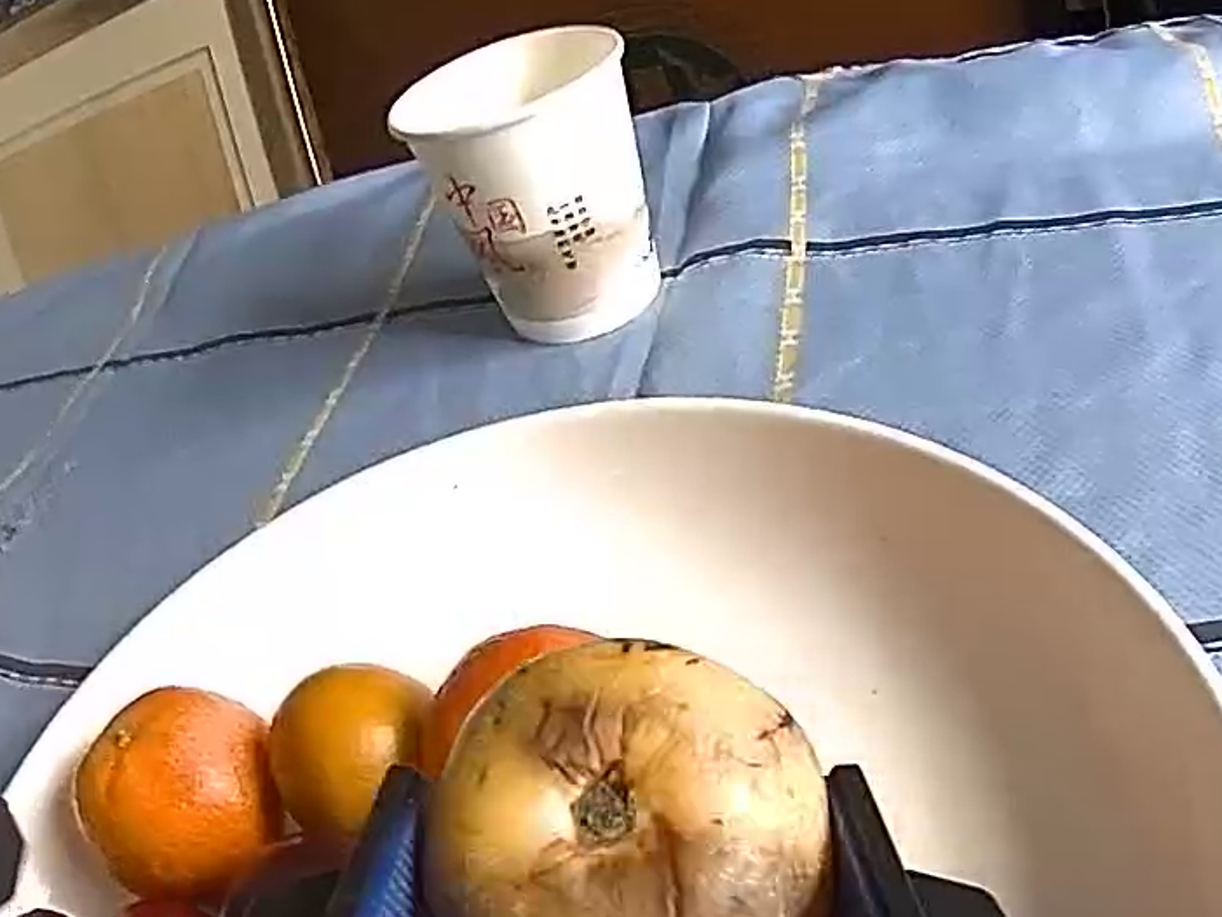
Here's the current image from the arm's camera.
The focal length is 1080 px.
Q: Using the paper cup as the origin, is the tan pear up or down along the image's vertical axis?
A: down
Q: Which side of the image would the tan pear move toward on its way to the white plate at (1060, 661), the left or the right?
A: right
Q: Is the paper cup narrow enough to grasp if the fingers open to 5 cm?
A: No.
Q: Is the paper cup located up or down from the white plate at (1060, 661), as seen in the picture?
A: up
Q: Judging by depth from the camera, is the white plate at (1060, 661) closer or farther than the tan pear?
A: farther
Q: Given that the paper cup won't move, must the white plate at (1060, 661) go left or right to reach it?
A: left
Q: What depth direction, closer to the camera or farther from it, takes the paper cup to the tan pear?
A: closer
